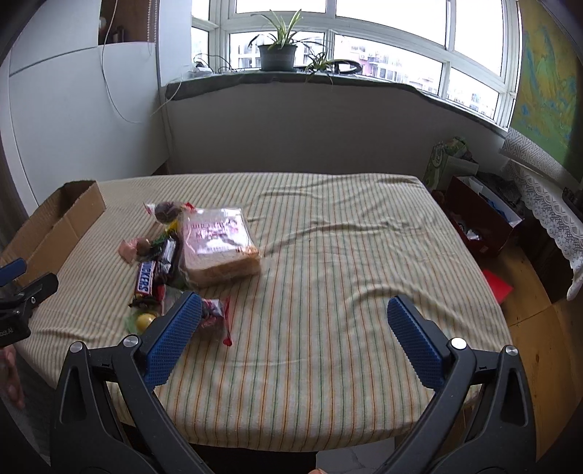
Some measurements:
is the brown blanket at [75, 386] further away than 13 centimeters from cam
I can't spot any brown blanket.
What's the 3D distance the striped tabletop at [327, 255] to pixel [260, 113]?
63.1 centimeters
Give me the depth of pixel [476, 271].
23.7 centimeters
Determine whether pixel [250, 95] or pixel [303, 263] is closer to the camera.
pixel [303, 263]
